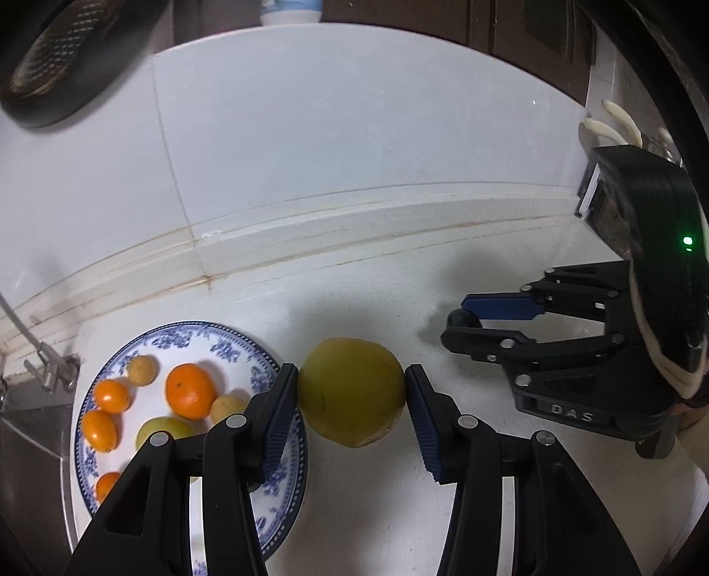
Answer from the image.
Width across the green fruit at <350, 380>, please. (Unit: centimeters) about 4.7 cm
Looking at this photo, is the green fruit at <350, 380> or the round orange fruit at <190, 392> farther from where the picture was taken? the round orange fruit
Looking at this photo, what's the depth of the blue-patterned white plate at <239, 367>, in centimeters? about 19.2 cm
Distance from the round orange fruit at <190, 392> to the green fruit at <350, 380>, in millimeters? about 121 mm
